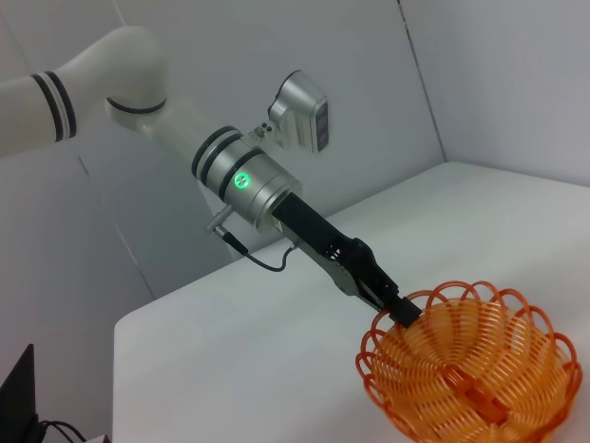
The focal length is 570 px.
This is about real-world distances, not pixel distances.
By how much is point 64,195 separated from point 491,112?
2.763 ft

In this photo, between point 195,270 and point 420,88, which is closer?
point 420,88

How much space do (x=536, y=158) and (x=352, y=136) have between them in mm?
274

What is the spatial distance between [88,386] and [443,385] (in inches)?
42.88

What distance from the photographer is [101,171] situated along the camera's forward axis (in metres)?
1.187

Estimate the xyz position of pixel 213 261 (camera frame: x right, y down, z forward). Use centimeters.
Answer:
(-18.6, 9.2, 130.7)

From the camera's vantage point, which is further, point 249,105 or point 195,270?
point 195,270

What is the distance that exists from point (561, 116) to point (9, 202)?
3.297 feet

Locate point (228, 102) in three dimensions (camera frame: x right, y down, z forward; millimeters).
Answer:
(-95, -170, 823)

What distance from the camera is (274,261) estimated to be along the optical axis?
32.67 inches

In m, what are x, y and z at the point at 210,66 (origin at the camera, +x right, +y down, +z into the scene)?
(-0.117, -0.216, 0.802)

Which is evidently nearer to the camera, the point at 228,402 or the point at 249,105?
the point at 228,402

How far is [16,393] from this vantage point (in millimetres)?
886

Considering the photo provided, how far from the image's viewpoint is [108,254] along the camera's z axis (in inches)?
48.88

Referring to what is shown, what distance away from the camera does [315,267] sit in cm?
75.2

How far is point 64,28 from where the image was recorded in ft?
3.417

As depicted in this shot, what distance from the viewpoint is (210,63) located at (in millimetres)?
801

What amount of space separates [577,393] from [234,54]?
607 mm

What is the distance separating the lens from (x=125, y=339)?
0.778m

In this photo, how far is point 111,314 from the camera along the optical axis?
4.207 feet

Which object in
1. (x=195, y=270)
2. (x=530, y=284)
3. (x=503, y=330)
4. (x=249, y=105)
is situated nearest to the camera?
(x=503, y=330)

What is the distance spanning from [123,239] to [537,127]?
2.840 feet

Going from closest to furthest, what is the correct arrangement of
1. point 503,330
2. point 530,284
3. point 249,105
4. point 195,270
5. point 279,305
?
point 503,330 < point 530,284 < point 279,305 < point 249,105 < point 195,270
